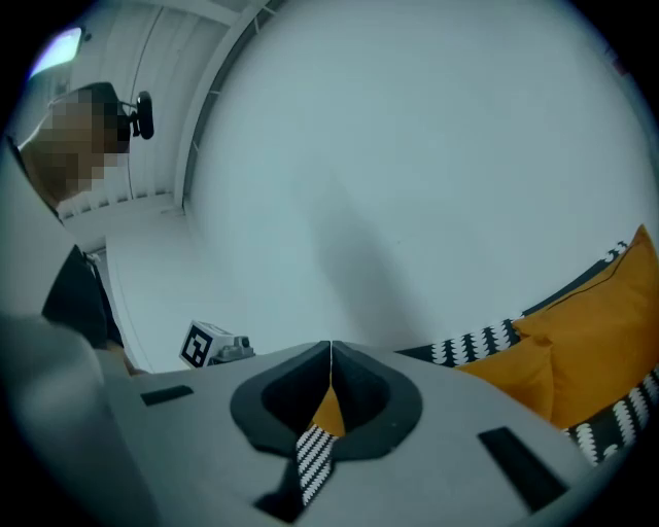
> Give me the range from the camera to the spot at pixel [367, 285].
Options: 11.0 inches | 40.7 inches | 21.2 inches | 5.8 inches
21.2 inches
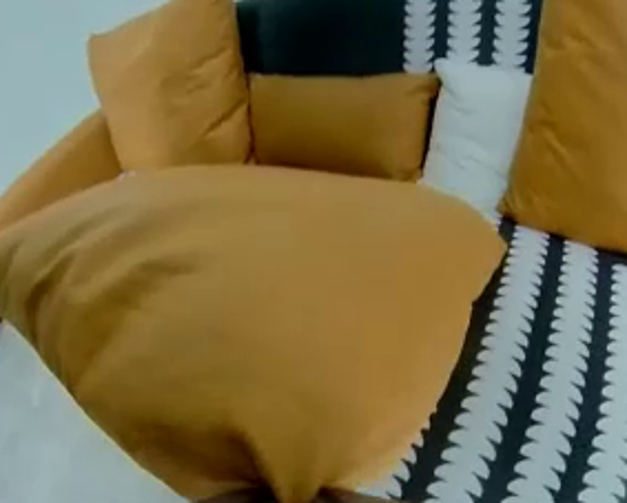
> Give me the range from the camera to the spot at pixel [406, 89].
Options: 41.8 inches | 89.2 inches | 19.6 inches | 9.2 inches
19.6 inches
